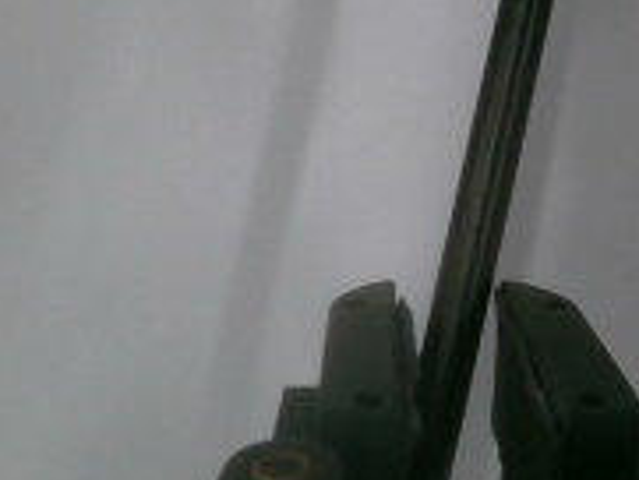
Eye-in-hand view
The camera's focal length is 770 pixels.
1. camera to the stick seen at (492, 178) distance pls
9 cm.
2. Q: distance between the stick seen at (492, 178) and the spot at pixel (90, 418)?
10 cm.
3. For this photo, is the spot at pixel (570, 407) or the spot at pixel (608, 312) closer to the camera?
The spot at pixel (570, 407).
4. Please tell me the depth of the spot at pixel (181, 37) as seen from the camera.
18 cm.
5. distance from camera to the spot at pixel (580, 354)?
8 cm.
